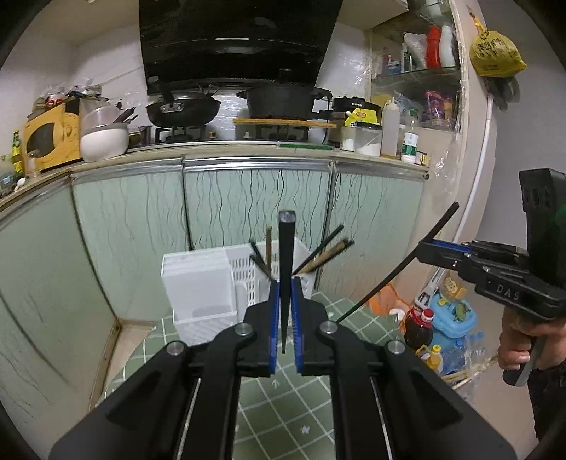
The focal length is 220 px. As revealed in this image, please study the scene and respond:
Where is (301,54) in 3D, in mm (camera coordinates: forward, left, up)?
(776, -89, 867)

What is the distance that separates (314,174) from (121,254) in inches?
28.48

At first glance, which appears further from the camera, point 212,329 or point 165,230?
point 165,230

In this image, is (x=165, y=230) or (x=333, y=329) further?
(x=165, y=230)

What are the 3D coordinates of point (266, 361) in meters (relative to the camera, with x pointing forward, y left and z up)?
(0.064, 0.005, -0.043)

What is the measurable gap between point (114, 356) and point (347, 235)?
1121mm

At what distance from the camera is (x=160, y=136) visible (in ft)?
2.53

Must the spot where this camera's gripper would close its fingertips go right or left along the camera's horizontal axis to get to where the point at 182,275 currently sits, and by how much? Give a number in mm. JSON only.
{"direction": "left", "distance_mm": 144}

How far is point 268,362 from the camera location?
64mm

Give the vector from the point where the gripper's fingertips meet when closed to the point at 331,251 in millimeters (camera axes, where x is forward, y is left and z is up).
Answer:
(181, -72, 11)

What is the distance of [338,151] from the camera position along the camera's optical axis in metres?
0.67

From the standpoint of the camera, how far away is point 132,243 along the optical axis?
2.011 ft

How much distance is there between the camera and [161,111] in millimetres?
607

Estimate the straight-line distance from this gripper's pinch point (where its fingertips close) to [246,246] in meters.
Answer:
0.25

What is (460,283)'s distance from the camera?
2.209 ft

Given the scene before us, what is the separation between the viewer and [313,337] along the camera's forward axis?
0.249 ft

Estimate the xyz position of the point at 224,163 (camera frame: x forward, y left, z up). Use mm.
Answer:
(581, 167, 203)

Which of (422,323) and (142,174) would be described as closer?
(142,174)

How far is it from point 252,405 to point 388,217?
29.69 inches

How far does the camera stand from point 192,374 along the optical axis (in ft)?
0.20

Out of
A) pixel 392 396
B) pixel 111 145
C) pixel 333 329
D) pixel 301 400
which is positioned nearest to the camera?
pixel 392 396

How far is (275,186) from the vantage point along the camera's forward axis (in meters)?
0.64

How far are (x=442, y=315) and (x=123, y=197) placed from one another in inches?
49.78

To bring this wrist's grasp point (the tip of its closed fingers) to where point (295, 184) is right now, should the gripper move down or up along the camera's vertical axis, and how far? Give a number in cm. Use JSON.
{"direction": "up", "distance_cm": 18.8}

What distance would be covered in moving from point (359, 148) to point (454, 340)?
0.88m

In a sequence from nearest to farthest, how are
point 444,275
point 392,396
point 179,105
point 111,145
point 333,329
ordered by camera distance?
point 392,396 → point 333,329 → point 111,145 → point 179,105 → point 444,275

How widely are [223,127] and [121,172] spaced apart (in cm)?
67.2
